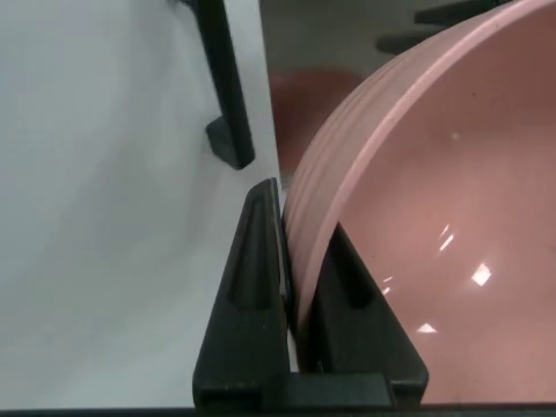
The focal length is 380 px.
Q1. How far does point (218, 181) lie from the point of view of this shot, in inches?
A1. 8.5 in

Q2. Where in the image can you see the bowl? Not visible? Then just say "skip".
A2. (467, 209)

